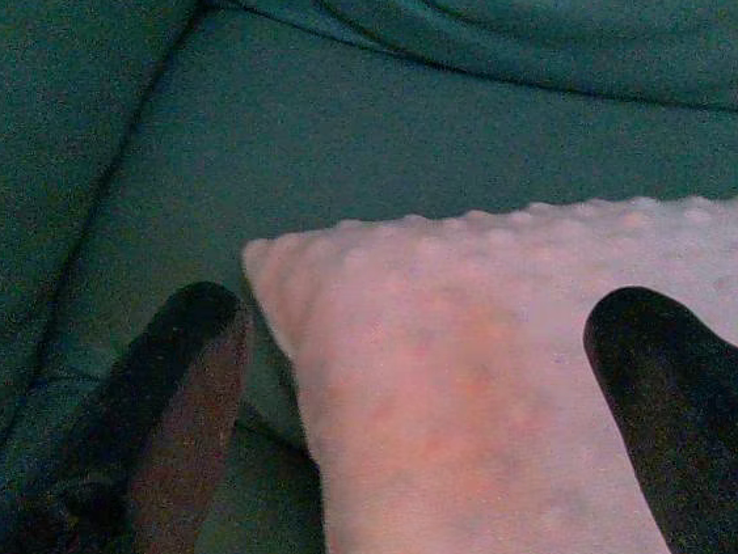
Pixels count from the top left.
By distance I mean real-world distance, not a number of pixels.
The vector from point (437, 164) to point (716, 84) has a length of 20.9 cm.
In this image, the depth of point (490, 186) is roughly 26.4 cm.
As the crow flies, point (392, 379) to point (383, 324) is 1.9 cm.
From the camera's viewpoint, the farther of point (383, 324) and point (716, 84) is point (716, 84).
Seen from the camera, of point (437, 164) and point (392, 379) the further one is point (437, 164).
